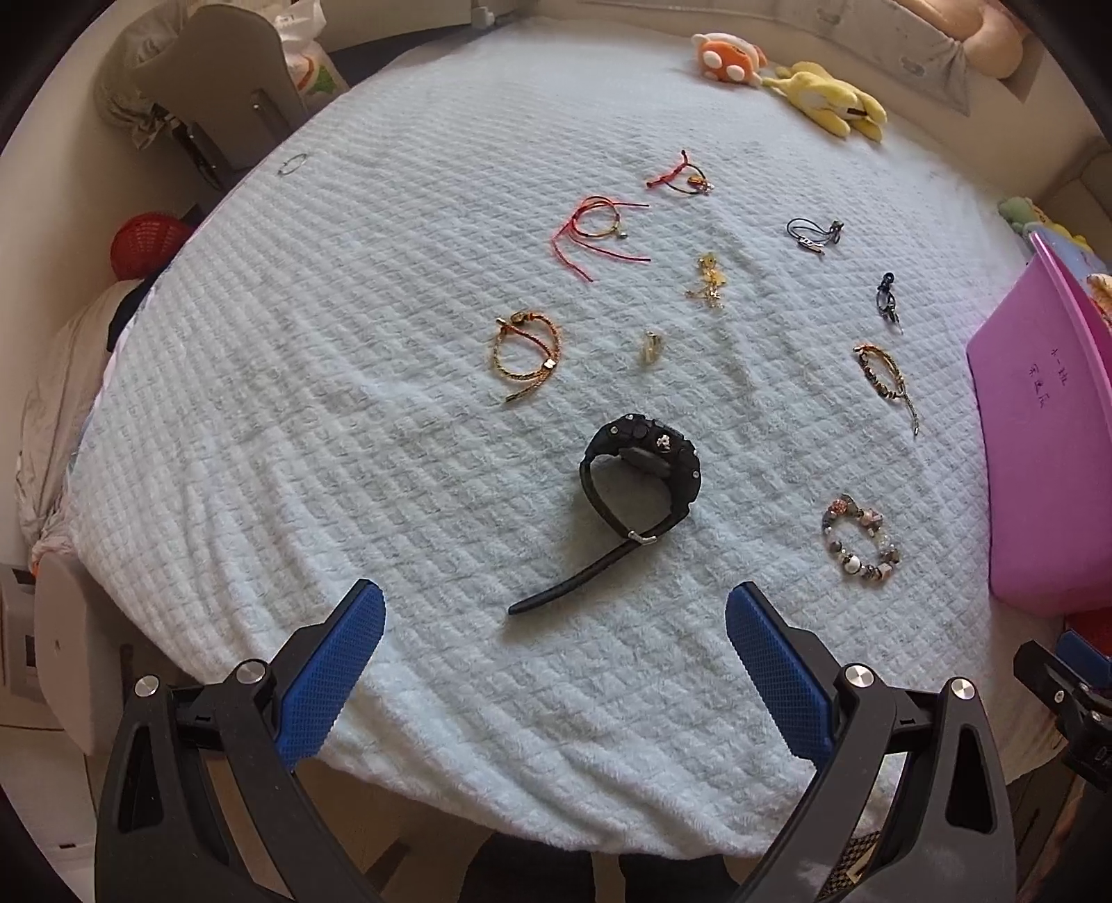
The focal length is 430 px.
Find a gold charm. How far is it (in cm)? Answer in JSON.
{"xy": [507, 327], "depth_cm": 29.4}
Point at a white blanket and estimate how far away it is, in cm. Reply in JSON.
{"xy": [303, 424], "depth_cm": 27.1}
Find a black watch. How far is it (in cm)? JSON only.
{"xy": [658, 449], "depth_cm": 22.1}
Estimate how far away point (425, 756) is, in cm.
19.6
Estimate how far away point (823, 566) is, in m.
0.239
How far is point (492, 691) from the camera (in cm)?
21.4
